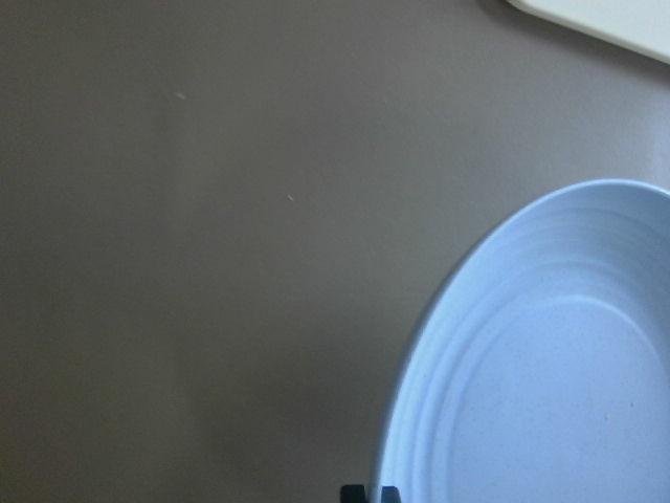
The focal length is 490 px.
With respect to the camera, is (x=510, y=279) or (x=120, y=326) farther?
(x=120, y=326)

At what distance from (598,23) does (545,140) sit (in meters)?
0.09

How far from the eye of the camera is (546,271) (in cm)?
19.8

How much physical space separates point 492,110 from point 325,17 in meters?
0.11

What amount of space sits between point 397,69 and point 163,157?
13.6 cm

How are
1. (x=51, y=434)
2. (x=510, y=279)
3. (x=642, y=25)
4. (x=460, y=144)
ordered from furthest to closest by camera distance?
1. (x=642, y=25)
2. (x=460, y=144)
3. (x=51, y=434)
4. (x=510, y=279)

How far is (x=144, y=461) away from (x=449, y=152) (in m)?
0.22

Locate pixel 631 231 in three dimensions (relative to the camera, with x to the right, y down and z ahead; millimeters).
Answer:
(125, -10, 204)

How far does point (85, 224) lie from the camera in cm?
22.0

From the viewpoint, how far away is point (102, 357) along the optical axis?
21.9 cm

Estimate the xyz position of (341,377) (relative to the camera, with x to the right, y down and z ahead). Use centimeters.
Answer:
(0.3, 6.4, 25.3)

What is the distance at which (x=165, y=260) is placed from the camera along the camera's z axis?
0.23m

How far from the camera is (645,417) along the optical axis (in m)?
0.22

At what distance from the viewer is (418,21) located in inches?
10.93

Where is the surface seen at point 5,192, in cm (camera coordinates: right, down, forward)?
(-14.3, -2.7, 21.1)

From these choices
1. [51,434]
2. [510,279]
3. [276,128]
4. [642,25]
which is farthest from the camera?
[642,25]

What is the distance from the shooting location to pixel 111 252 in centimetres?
22.2

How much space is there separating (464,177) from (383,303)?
88 mm

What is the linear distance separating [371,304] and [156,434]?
0.398 feet

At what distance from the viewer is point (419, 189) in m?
0.27

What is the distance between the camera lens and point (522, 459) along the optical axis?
0.19m

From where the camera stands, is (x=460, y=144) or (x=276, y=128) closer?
(x=276, y=128)

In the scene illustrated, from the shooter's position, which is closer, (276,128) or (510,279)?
(510,279)
